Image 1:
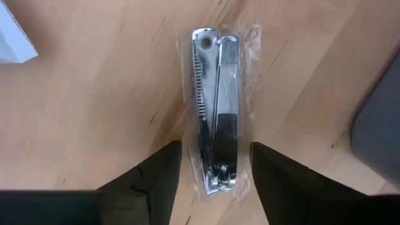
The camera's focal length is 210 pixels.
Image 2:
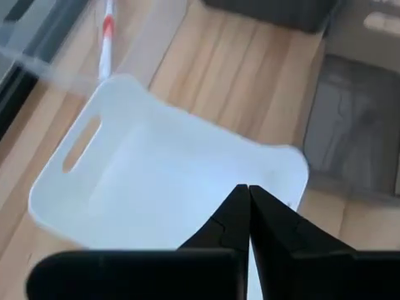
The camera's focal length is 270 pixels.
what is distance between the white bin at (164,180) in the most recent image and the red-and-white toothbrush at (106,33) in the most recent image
19.3 cm.
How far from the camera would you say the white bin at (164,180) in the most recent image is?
29.1 cm.
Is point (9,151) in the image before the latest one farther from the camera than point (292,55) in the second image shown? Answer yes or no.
No.
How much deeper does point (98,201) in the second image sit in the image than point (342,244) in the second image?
23.1 cm.
